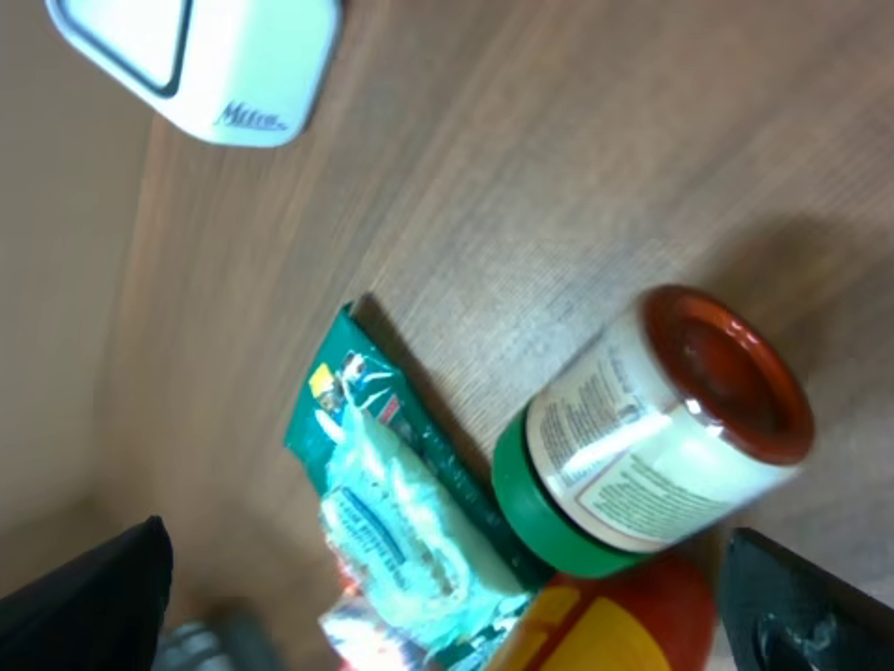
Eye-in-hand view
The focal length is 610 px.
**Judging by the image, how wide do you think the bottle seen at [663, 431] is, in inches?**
about 2.3 inches

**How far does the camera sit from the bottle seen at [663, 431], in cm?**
about 15.8 centimeters

